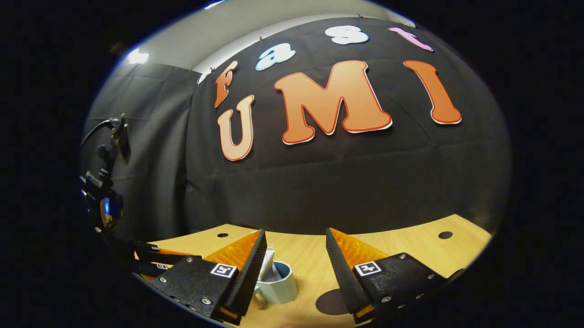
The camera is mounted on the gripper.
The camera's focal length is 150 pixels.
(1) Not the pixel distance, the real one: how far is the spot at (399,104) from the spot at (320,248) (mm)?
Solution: They're about 578 millimeters apart.
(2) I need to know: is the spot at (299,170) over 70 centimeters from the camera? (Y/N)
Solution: N
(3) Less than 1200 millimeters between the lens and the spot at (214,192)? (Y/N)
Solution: Y
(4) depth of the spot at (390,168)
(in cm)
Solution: Roughly 37.3 centimeters.
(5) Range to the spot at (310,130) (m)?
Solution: Maybe 0.477 meters.
